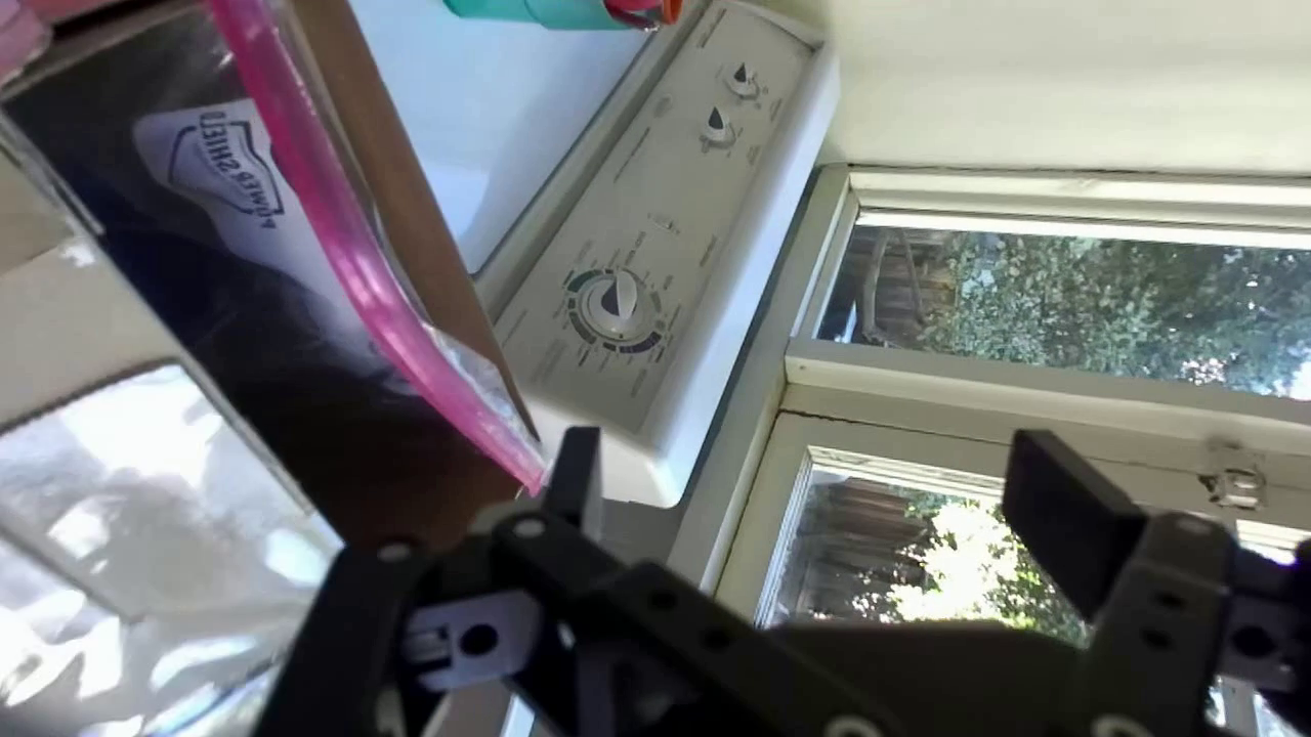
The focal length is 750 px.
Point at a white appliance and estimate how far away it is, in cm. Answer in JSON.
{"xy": [630, 308], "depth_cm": 67.3}
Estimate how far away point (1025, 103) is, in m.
1.047
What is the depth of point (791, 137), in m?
0.877
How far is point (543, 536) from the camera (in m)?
0.113
